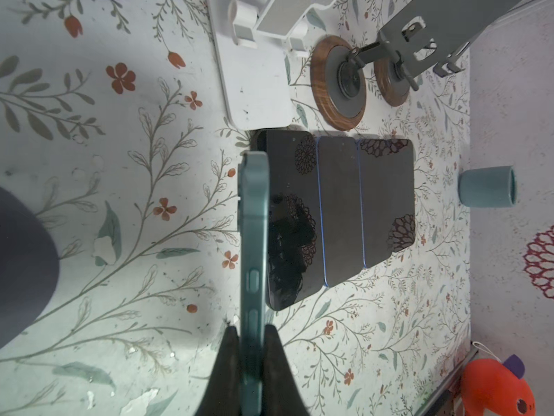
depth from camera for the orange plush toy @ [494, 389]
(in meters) about 0.479 m
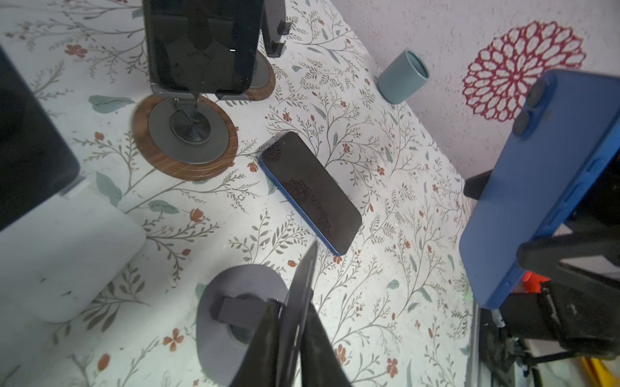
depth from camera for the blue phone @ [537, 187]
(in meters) about 0.125 m
